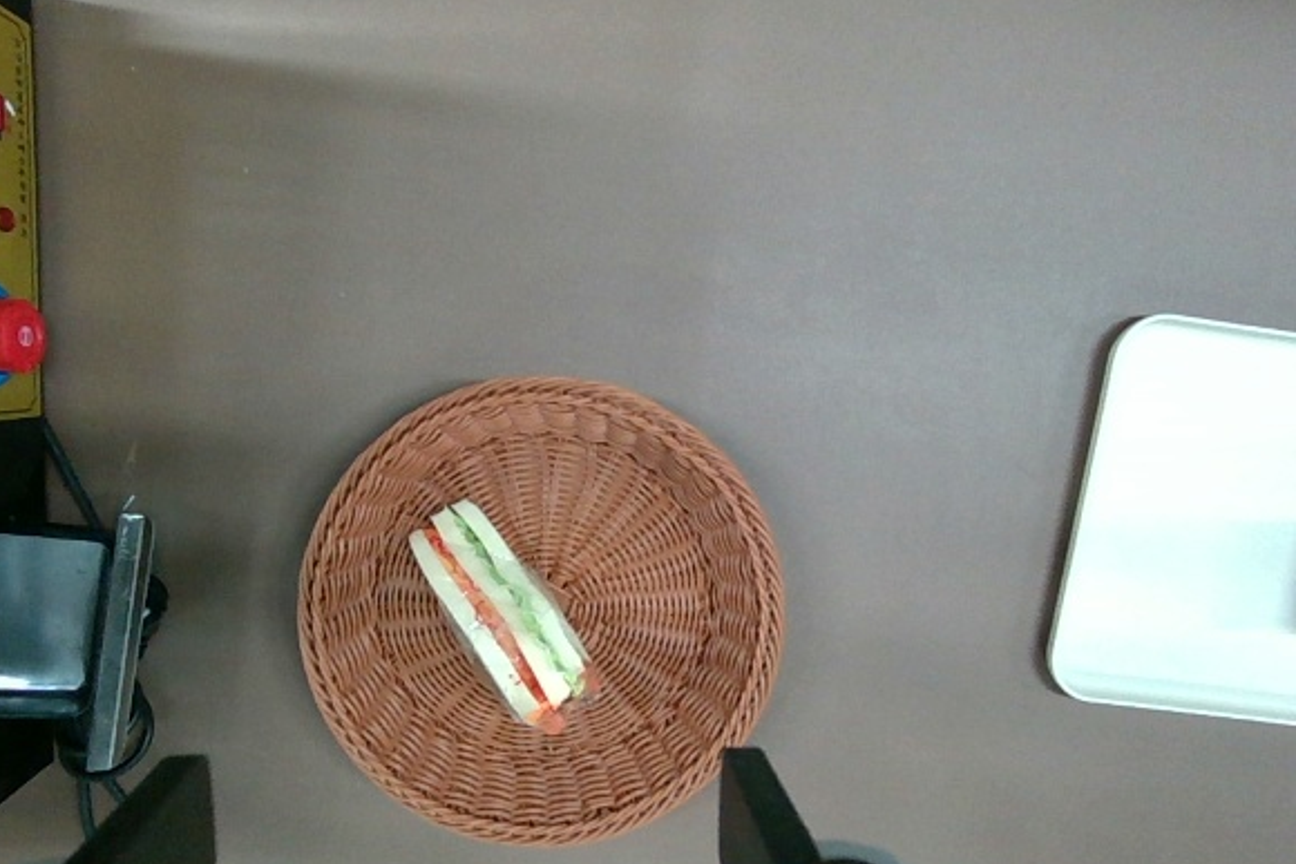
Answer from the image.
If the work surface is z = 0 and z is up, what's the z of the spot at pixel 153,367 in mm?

approx. 0 millimeters

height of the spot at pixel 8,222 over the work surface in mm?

approx. 44 millimeters

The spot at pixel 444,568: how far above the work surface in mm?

approx. 62 millimeters

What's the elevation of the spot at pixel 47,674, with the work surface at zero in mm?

approx. 70 millimeters

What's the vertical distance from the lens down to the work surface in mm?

approx. 563 millimeters

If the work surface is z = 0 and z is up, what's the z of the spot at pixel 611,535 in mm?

approx. 16 millimeters

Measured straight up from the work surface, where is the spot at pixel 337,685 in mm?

approx. 52 millimeters

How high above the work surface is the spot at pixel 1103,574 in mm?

approx. 0 millimeters

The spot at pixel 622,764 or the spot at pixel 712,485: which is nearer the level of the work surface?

the spot at pixel 622,764

